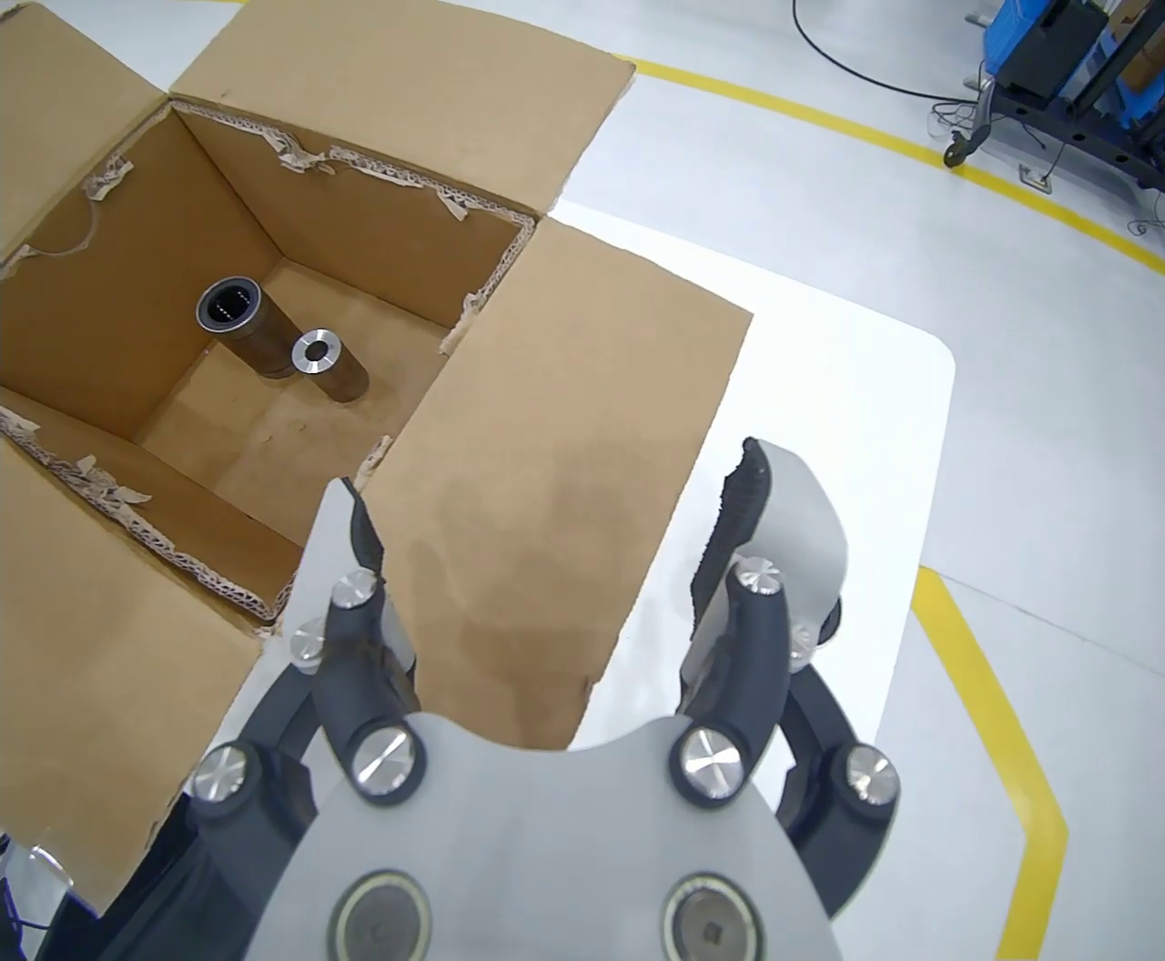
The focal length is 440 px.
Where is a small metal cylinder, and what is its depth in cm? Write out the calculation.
Pixel: (237, 311)
Opposite edges: (233, 352), (273, 302)
Span in the image = √((273 − 233)² + (352 − 302)²) = 64 px
True span ≈ 4.9 cm
Distance = focal length × true span ÷ span in the image = 440 × 4.9 ÷ 64 = 33.7 cm
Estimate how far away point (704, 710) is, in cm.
6.5
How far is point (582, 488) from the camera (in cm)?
17.9
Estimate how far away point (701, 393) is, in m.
0.194
